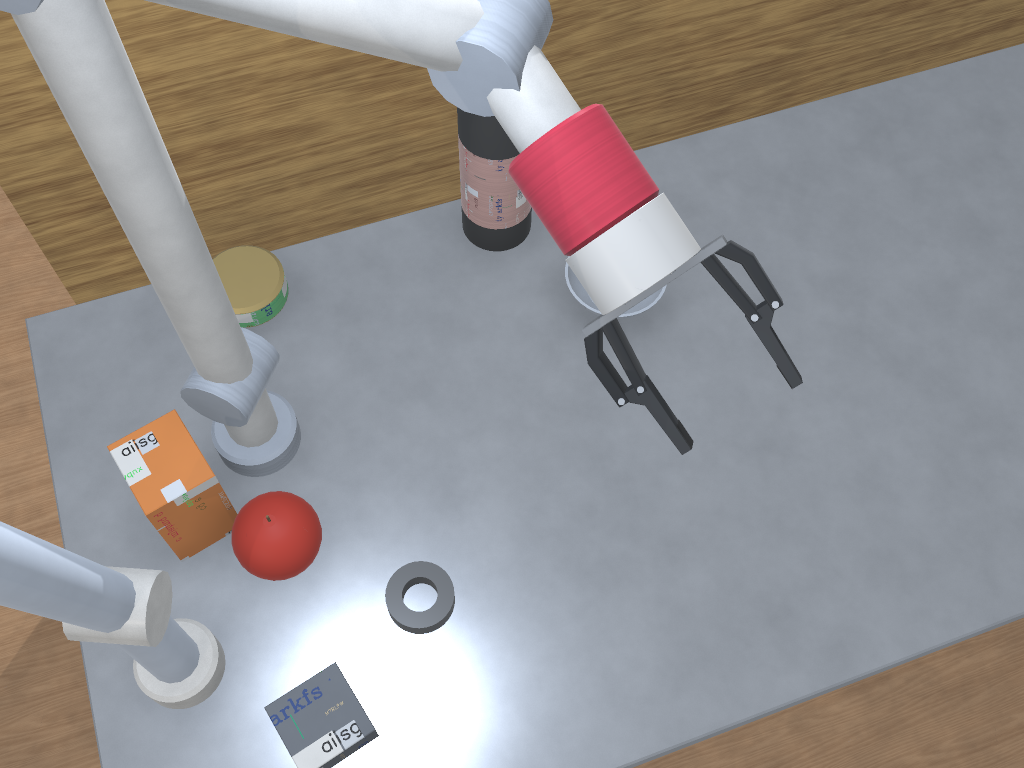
the box at (321,720) vs point (274,285) closest:
The box at (321,720).
nearer the camera, point (187,647) or point (216,439):
Point (187,647).
deeper object, point (25,16) vs the can at (252,283):
The can at (252,283).
closer to viewer point (203,672) vs point (93,301):
Point (203,672).
point (488,123) range from camera:
0.990 m.
real distance the box at (321,720) to the can at (252,283):
0.447 m.
